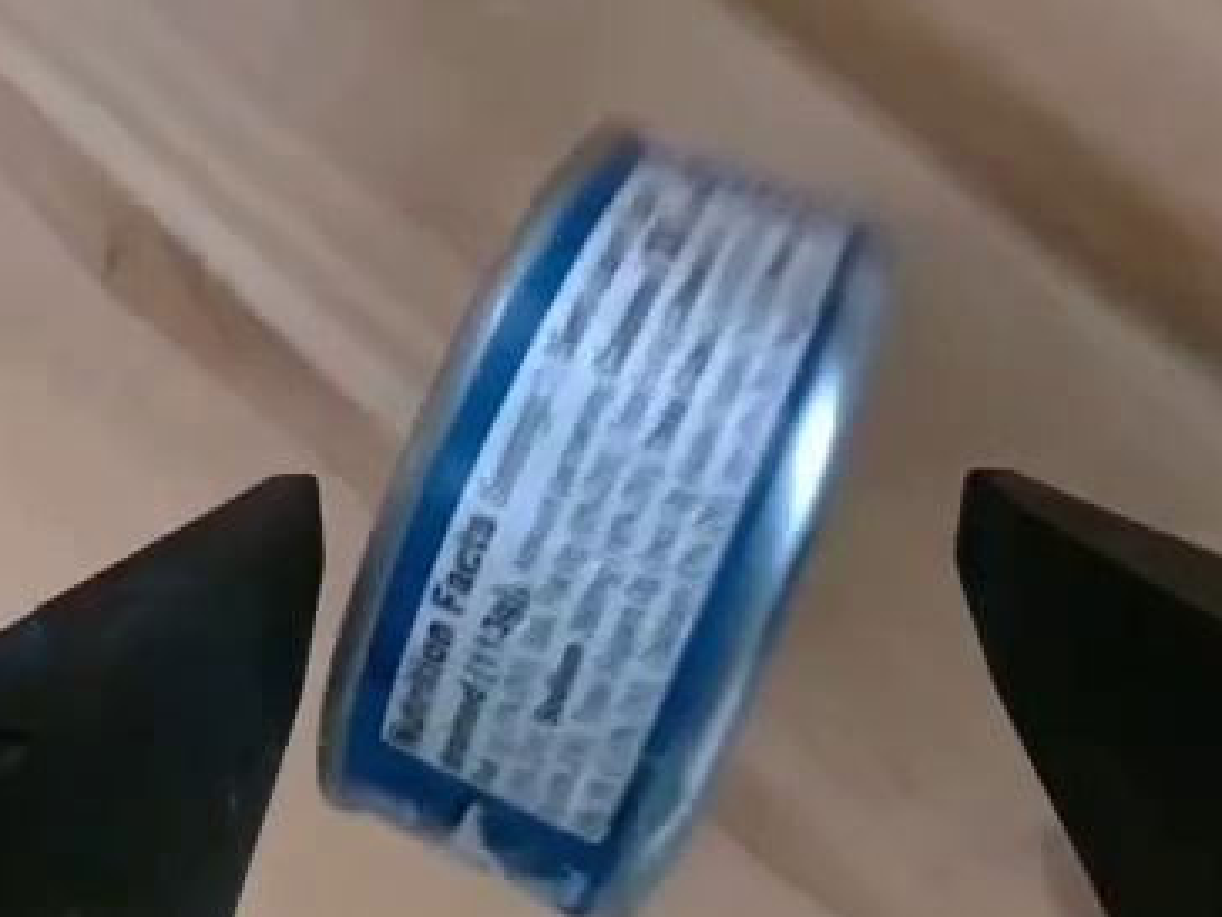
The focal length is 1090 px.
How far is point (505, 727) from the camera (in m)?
0.096
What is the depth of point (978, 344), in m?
0.164
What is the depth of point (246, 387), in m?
0.192
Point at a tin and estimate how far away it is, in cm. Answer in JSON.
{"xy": [612, 515], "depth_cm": 9.4}
